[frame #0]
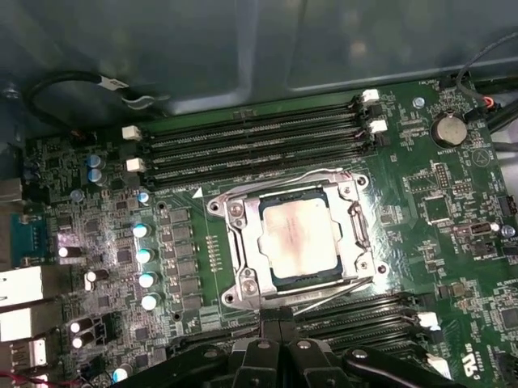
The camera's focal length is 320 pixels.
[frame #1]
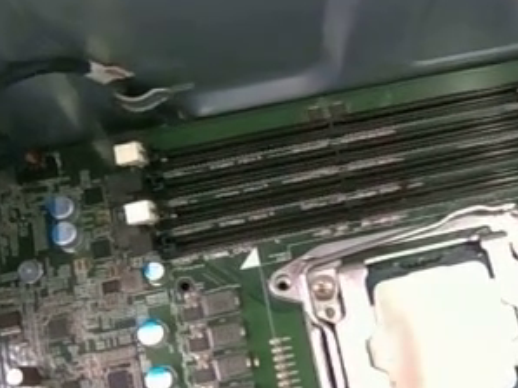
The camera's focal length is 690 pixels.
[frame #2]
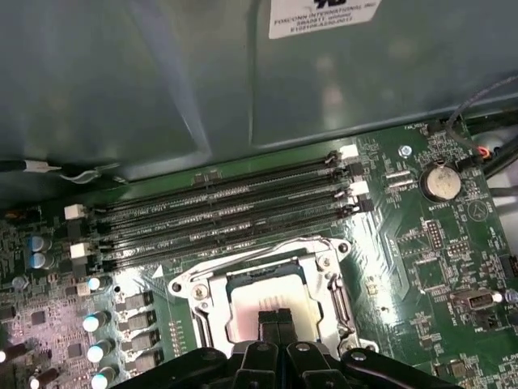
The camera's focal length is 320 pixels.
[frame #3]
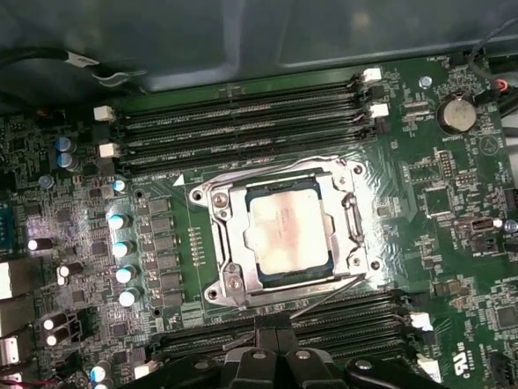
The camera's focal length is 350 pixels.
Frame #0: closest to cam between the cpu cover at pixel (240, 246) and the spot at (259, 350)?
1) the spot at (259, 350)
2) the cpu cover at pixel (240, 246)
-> 1)
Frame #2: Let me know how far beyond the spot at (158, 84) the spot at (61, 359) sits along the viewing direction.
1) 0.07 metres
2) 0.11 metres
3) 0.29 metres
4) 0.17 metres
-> 1)
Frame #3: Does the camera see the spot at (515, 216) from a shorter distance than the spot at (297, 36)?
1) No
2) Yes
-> 1)
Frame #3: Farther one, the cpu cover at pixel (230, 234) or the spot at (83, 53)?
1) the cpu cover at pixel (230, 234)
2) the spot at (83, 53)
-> 1)
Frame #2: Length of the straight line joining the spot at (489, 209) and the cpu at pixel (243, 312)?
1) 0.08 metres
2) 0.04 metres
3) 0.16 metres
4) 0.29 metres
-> 3)
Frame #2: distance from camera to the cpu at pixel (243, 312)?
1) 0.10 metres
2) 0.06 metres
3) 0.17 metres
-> 3)
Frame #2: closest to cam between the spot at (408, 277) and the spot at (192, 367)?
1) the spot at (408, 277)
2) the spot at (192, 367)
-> 2)
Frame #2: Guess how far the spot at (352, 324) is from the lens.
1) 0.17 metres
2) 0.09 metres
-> 1)
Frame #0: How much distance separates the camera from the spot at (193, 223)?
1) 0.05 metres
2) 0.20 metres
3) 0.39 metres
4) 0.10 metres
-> 2)
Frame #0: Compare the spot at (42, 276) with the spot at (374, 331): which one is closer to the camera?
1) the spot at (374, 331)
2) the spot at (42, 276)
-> 2)
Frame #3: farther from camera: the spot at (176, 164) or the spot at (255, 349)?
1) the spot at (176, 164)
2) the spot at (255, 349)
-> 1)
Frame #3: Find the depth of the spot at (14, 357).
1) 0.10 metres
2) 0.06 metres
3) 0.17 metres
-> 3)
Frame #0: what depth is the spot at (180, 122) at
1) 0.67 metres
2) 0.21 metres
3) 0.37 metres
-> 2)
